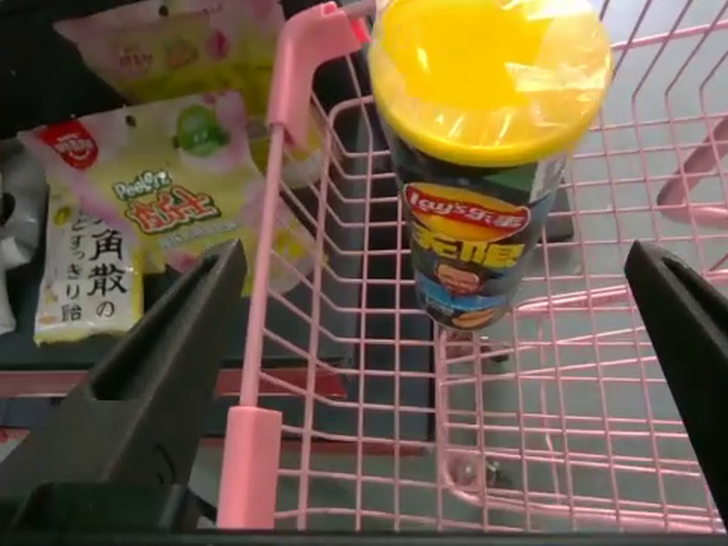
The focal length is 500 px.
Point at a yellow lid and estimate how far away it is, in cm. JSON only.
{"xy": [493, 67], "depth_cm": 13.8}
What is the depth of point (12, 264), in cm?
54.8
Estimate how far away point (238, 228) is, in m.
0.380
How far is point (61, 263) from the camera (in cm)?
51.7
